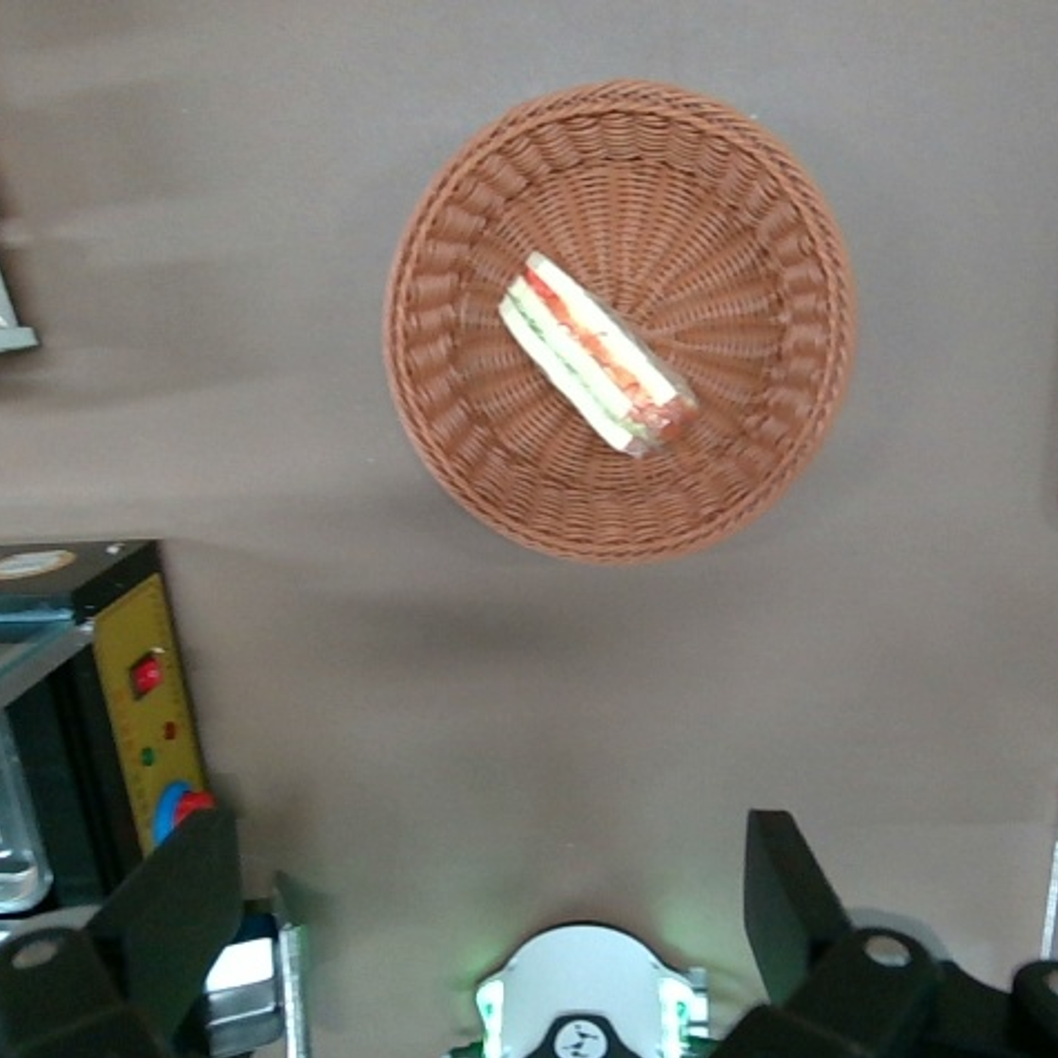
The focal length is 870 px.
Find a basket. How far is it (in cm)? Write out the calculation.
Location: (649, 188)
Endpoints: (463, 502), (777, 143)
Size in the image = √((777 - 463)² + (502 - 143)²) = 477 px
True size ≈ 29.1 cm
Depth = focal length × true size / size in the image = 870 × 29.1 / 477 = 53.1 cm
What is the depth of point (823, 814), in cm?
70.5
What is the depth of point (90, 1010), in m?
0.092
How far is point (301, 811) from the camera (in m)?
0.723
